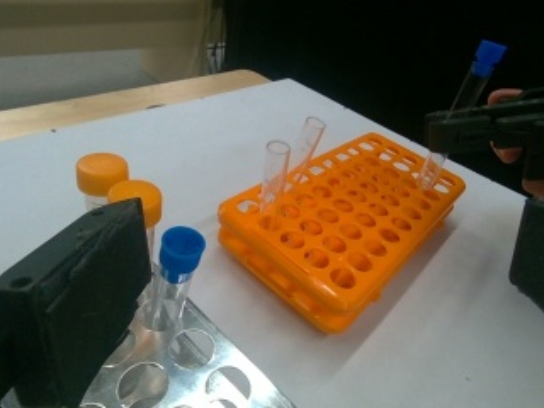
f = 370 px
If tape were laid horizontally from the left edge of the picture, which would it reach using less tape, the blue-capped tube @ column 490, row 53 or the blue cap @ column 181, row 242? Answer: the blue cap
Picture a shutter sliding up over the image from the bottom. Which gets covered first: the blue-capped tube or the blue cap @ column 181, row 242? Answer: the blue cap
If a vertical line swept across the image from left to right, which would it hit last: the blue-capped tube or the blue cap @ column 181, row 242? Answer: the blue-capped tube
